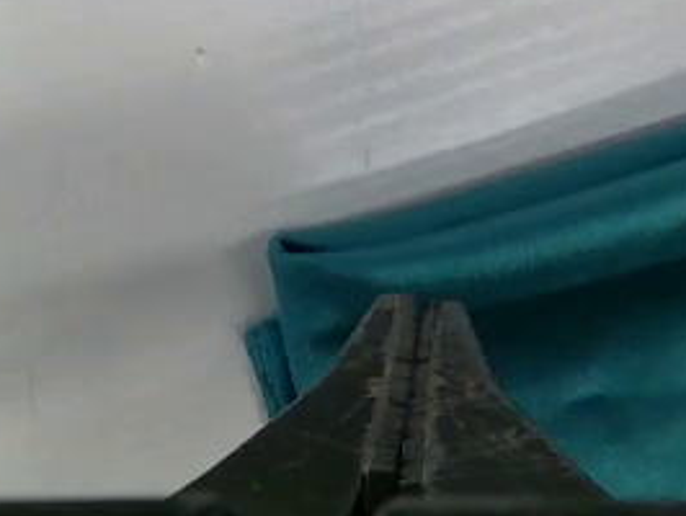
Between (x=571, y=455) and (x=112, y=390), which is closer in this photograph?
(x=571, y=455)

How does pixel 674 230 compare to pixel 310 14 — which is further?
pixel 674 230

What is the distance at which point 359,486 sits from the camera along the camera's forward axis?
0.280 feet

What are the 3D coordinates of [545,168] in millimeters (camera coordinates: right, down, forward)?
(39, -17, 189)

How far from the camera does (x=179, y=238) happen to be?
0.576ft

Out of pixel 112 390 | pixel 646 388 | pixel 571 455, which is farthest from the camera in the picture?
pixel 646 388

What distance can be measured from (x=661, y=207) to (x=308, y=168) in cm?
6.7

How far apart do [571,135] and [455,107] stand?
0.081 ft

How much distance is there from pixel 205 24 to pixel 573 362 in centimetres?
9.8

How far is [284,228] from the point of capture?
0.590ft

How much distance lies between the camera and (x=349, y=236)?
0.596 feet

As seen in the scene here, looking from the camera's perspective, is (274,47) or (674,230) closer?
(274,47)

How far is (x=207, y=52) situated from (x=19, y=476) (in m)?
0.079

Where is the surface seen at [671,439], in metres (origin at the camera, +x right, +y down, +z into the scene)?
(0.071, 0.040, 0.215)

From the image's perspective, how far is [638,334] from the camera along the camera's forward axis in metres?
0.205

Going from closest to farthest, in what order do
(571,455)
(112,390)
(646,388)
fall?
(571,455)
(112,390)
(646,388)

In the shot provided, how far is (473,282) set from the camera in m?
0.184

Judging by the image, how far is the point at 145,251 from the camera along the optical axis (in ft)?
0.573

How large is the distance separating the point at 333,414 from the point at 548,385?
113mm

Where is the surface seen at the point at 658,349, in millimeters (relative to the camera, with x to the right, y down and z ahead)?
(66, 19, 207)

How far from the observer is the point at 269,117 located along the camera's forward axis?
17.3cm

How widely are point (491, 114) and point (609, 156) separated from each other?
2.6 centimetres

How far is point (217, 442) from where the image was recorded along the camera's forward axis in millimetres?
188
